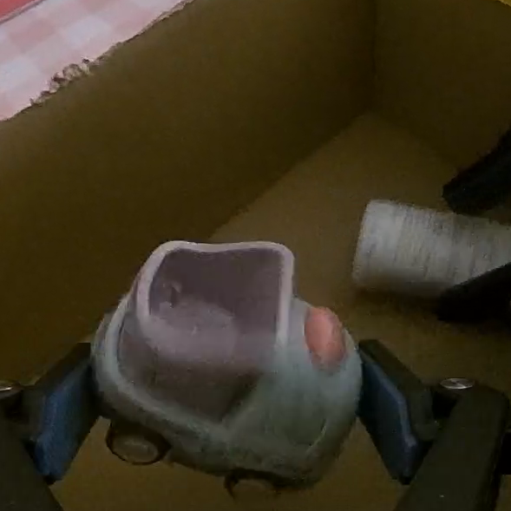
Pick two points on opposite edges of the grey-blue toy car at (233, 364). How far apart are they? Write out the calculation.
Actual size ≈ 4.7 cm
Opposite edges: (175, 460), (293, 268)
Size in pixels = sqrt((293 - 175)^2 + (460 - 268)^2) = 225 px
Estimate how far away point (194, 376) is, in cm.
11.8
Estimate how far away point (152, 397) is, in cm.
12.1
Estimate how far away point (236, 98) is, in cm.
23.6
